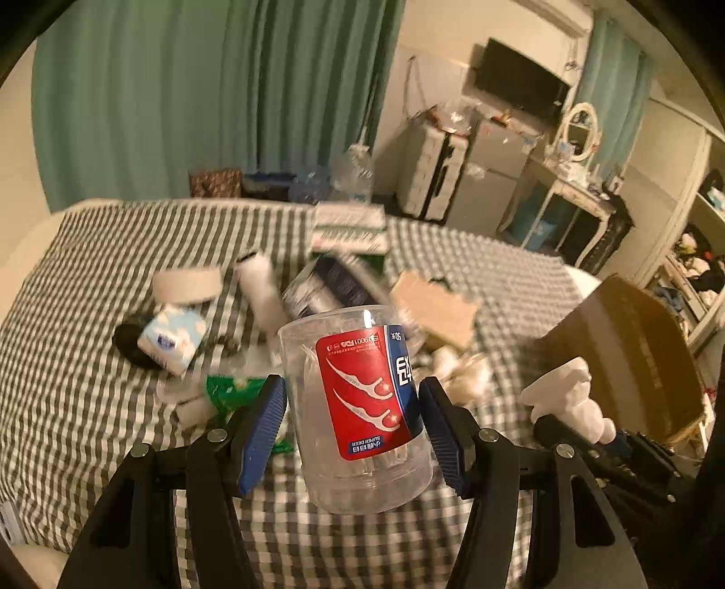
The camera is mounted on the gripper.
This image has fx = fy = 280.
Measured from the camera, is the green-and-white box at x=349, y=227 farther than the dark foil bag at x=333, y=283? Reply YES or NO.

YES

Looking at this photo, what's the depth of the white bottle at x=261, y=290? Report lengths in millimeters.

About 271 millimeters from the camera.

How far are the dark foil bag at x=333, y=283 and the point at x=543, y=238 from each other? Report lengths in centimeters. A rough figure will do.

Around 215 centimeters.

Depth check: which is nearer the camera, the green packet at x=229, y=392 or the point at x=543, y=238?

It looks like the green packet at x=229, y=392 is nearer.

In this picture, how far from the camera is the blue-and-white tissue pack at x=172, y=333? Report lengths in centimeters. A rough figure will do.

20 centimeters, roughly.

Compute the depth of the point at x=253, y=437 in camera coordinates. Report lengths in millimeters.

The point at x=253, y=437 sits about 75 millimeters away.

